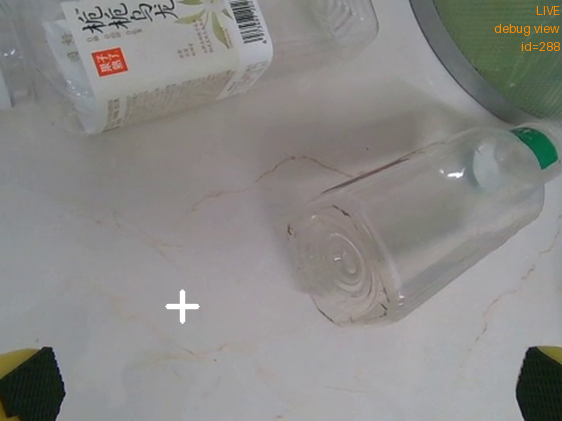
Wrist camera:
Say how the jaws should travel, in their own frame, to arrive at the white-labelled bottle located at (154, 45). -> 5.1cm left / 4.7cm up / 11.8cm forward
